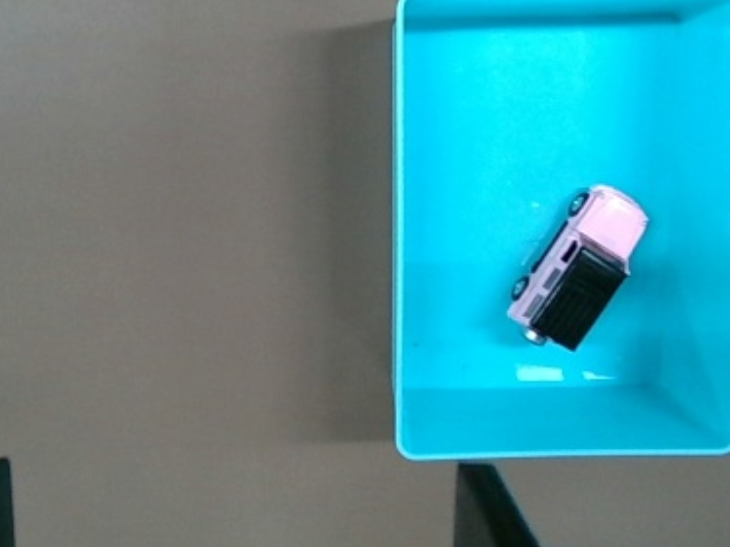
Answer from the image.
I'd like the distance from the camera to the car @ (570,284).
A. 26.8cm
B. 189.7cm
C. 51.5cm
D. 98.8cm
C

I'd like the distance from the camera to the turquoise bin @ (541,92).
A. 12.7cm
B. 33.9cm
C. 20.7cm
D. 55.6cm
D

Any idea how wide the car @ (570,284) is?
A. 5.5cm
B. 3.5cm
A

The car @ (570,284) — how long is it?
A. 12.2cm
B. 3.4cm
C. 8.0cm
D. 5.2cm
A

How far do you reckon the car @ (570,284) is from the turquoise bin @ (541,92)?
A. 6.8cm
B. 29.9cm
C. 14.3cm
C

